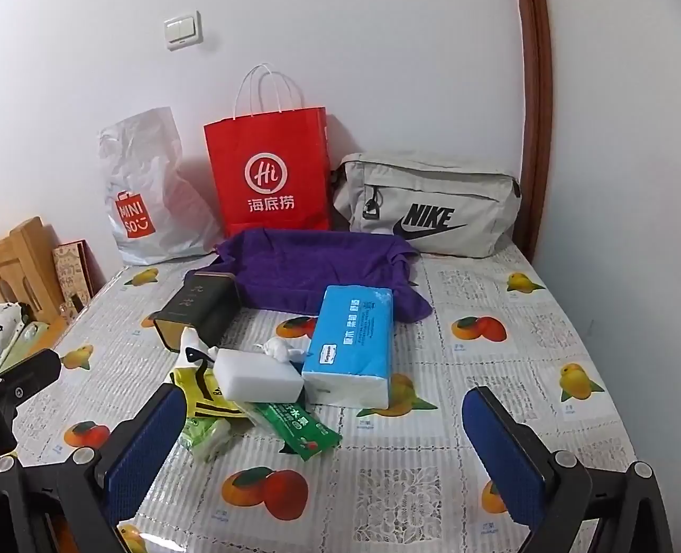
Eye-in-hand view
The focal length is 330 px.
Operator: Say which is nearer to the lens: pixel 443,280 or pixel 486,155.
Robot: Pixel 443,280 is nearer the lens.
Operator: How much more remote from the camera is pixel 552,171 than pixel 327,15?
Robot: Roughly 91 millimetres.
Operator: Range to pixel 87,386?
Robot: Looks like 347 millimetres.
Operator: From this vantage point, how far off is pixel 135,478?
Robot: Close to 61 millimetres.
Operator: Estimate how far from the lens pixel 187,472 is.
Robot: Looks like 261 millimetres.
